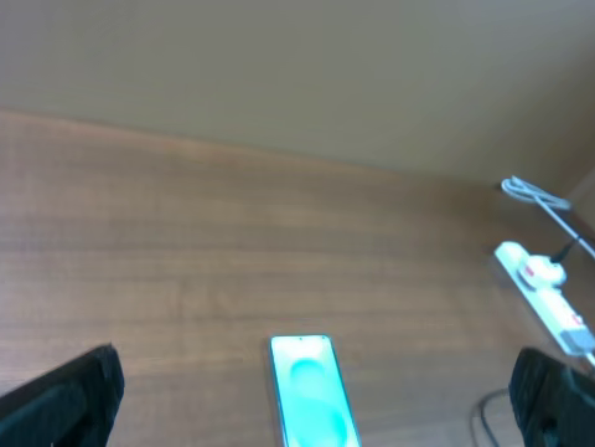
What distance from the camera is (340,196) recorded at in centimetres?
65.3

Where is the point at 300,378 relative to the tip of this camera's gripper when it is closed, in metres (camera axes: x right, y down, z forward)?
(-0.002, 0.116, 0.294)

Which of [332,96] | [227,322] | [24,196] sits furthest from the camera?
[332,96]

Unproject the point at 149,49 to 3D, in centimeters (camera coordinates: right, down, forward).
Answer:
(-19.1, -22.6, 53.2)

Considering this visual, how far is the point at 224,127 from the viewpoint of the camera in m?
0.64

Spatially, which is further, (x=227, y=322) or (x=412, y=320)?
(x=412, y=320)

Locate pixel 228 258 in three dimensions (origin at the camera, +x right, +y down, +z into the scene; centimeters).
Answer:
(-8.0, 4.2, 48.1)

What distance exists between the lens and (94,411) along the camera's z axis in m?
0.09

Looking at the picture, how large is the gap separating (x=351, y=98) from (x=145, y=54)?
1.015 feet

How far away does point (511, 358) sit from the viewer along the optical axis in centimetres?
50.7

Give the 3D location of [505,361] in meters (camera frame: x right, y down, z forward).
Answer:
(0.268, 0.178, 0.499)

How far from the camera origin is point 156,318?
1.297 ft

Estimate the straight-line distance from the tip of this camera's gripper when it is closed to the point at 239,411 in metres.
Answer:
0.30

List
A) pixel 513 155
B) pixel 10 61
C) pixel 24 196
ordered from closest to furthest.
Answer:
pixel 24 196 → pixel 10 61 → pixel 513 155

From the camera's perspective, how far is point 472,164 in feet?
2.73

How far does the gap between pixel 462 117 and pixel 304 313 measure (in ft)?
1.67

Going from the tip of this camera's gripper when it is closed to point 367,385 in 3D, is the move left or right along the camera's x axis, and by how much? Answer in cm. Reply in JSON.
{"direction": "right", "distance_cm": 6.8}

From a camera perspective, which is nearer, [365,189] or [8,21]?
[8,21]

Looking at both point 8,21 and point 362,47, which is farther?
point 362,47

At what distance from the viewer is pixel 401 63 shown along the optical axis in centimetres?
62.7

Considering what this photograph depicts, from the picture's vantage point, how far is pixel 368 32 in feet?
1.90

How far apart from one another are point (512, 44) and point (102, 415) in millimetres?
768

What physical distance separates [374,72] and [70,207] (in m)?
0.47

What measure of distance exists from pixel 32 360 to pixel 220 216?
10.01 inches

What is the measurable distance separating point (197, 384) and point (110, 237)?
191 mm

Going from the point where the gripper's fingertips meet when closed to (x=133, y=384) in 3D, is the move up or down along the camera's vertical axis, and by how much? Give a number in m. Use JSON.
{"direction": "down", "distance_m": 0.101}

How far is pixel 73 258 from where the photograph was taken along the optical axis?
41.4 centimetres
